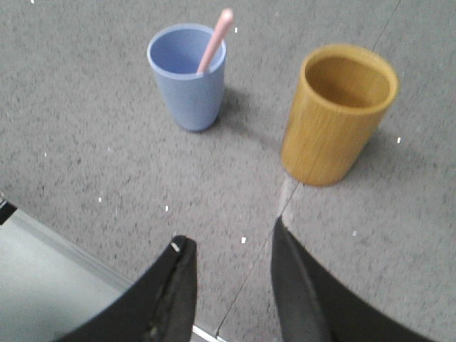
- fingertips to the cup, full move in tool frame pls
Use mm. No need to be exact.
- Travel 42 mm to the left, 28 mm up and 241 mm forward.
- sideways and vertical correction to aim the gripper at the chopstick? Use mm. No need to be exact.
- 13 mm to the left and 62 mm up.
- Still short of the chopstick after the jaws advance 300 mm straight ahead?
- no
